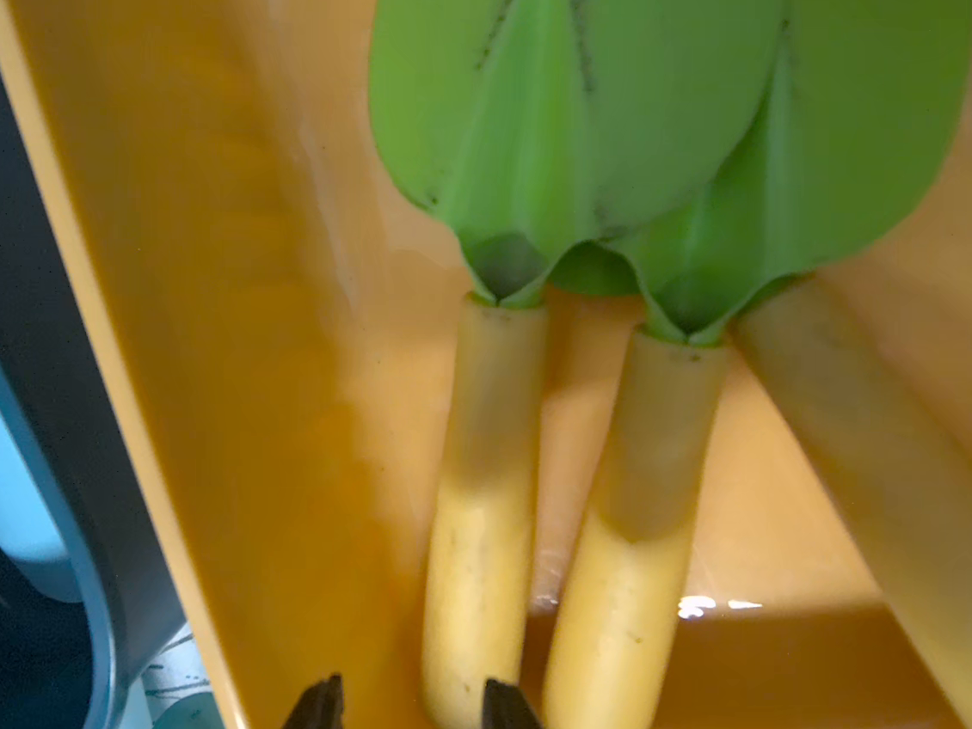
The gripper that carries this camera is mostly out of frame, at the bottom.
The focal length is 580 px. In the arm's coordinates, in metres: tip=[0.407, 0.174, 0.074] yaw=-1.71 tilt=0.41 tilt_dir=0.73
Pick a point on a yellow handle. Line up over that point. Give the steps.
Yellow handle: at (624, 585)
Going straight down, the gripper lands at: (469, 611)
Error right in the image: about 0.031 m
Error up in the image: about 0.011 m
Image right, in the arm's axes = (cos(yaw), sin(yaw)) = (cos(-1.71), sin(-1.71)) = (-0.139, -0.990)
Image up, in the arm's axes = (-sin(yaw), cos(yaw)) = (0.990, -0.139)
Move = error right * image right + error up * image up = 0.031 * (-0.139, -0.990) + 0.011 * (0.990, -0.139) = (0.007, -0.032) m
New position = tip + move = (0.407, 0.174) + (0.007, -0.032) = (0.414, 0.142) m
Length of the move = sqrt(0.007^2 + (-0.032)^2) = 0.033 m
Lined up already (within 0.02 m)? 0.033 >= 0.02, so no
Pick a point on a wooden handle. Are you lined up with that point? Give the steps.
Wooden handle: at (481, 553)
Going straight down, the gripper lands at: (469, 611)
Error right in the image: about 0.003 m
Error up in the image: about 0.014 m
Image right, in the arm's axes = (cos(yaw), sin(yaw)) = (cos(-1.71), sin(-1.71)) = (-0.139, -0.990)
Image up, in the arm's axes = (-sin(yaw), cos(yaw)) = (0.990, -0.139)
Move = error right * image right + error up * image up = 0.003 * (-0.139, -0.990) + 0.014 * (0.990, -0.139) = (0.013, -0.005) m
New position = tip + move = (0.407, 0.174) + (0.013, -0.005) = (0.420, 0.169) m
Length of the move = sqrt(0.013^2 + (-0.005)^2) = 0.014 m
Lined up (within 0.02 m)? 0.014 < 0.02, so yes
